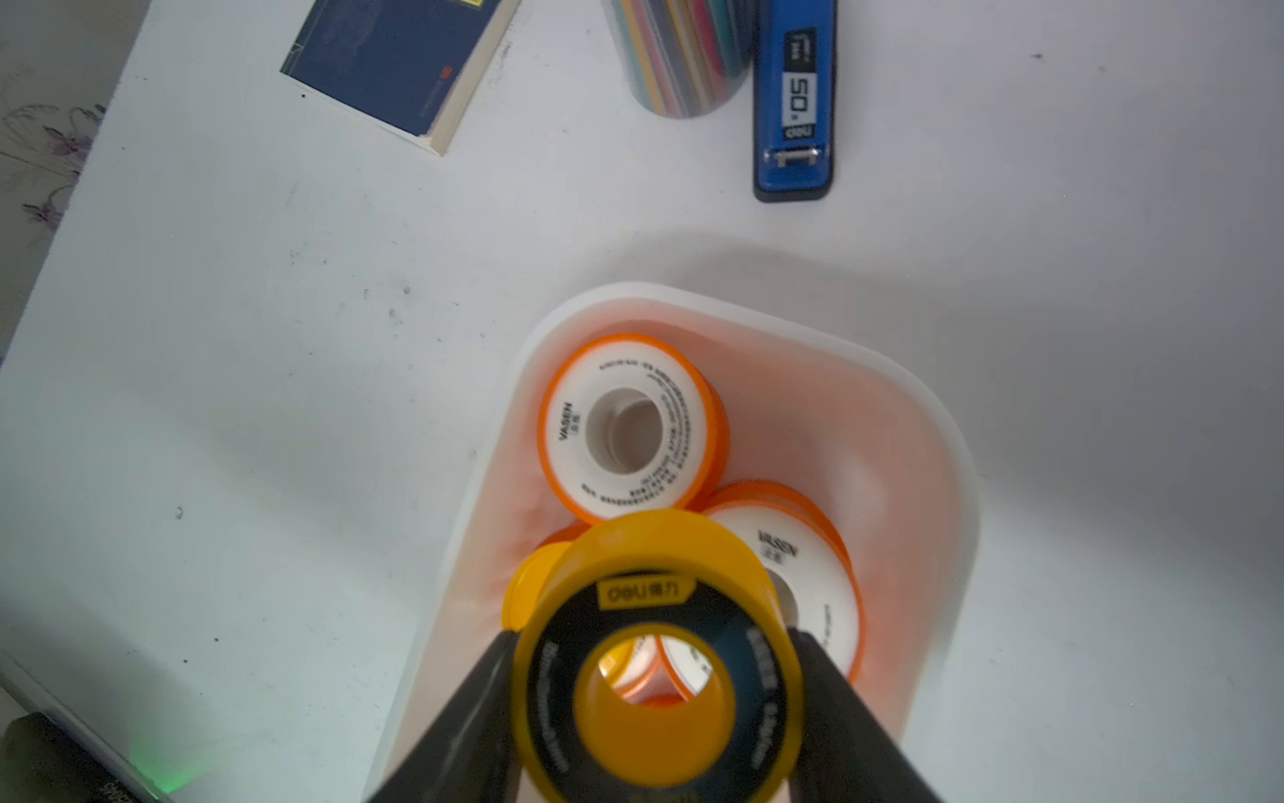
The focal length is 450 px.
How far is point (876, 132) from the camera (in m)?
0.215
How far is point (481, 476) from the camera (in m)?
0.172
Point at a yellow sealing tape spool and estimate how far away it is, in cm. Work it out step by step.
Position in the image: (657, 573)
Opposite edges: (515, 656), (796, 656)
Apparent size = 796 - 515 = 281 px
Real size ≈ 4.8 cm
Distance = focal length * real size / apparent size = 450 * 4.8 / 281 = 7.7 cm
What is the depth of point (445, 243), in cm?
25.7
